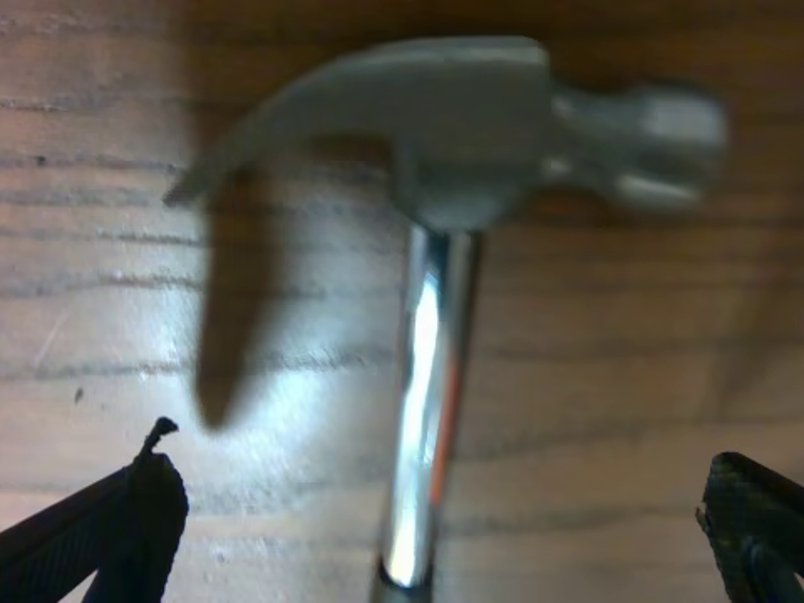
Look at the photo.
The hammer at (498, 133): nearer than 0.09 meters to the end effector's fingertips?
Yes.
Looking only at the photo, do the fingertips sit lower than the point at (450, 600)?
No.
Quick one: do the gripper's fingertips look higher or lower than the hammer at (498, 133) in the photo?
Lower.
